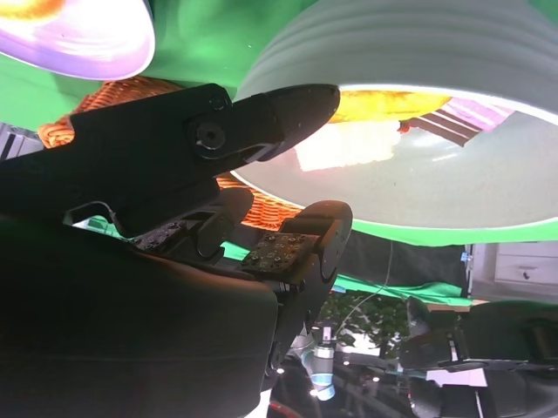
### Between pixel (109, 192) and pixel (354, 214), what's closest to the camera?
Pixel (109, 192).

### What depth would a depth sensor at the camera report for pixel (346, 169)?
28.3 cm.

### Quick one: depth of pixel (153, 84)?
30.8 cm.

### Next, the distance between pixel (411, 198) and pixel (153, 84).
25.1 cm.

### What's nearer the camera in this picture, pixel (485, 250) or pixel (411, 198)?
Pixel (411, 198).

